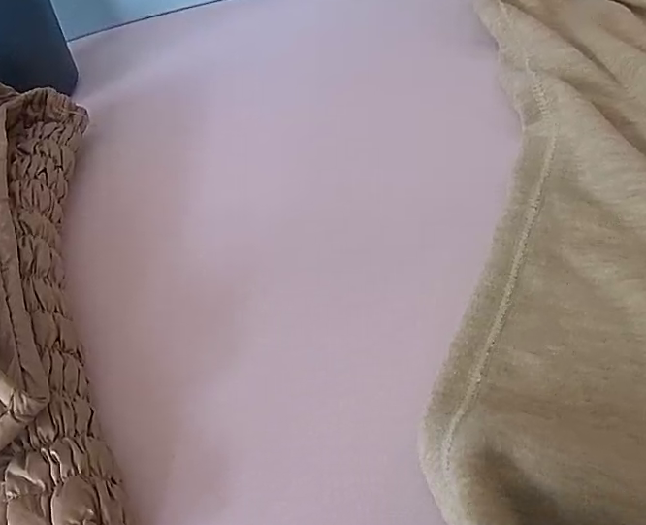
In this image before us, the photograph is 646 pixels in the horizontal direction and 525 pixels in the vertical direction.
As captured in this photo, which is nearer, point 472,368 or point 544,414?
point 544,414

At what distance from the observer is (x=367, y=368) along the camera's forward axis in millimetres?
211

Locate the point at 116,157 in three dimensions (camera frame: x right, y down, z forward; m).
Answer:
(-0.094, -0.049, 0.319)

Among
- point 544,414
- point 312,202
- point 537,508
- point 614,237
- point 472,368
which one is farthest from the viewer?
point 312,202

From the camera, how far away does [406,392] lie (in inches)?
7.96

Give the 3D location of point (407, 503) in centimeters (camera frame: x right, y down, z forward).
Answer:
(2.1, 6.1, 17.8)

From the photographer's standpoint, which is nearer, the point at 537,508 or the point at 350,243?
the point at 537,508

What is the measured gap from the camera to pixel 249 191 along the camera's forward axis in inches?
11.04

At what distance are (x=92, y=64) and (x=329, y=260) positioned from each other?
0.764 feet

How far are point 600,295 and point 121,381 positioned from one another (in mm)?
153

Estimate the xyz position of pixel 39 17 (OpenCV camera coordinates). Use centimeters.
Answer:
(-15.0, -12.7, 34.2)

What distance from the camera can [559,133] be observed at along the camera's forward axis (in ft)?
0.850

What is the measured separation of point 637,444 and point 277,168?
177 mm

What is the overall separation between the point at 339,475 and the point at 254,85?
207mm

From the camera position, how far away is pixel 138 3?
416 mm

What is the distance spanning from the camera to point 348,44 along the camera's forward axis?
35.0 cm

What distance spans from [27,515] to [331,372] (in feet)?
0.318

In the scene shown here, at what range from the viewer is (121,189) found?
0.301m

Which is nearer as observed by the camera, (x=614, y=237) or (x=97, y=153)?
(x=614, y=237)

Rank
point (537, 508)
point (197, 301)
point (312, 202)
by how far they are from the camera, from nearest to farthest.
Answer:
point (537, 508)
point (197, 301)
point (312, 202)

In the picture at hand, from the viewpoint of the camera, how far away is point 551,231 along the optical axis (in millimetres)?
230

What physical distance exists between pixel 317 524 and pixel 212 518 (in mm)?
30

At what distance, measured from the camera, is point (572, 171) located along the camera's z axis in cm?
24.7
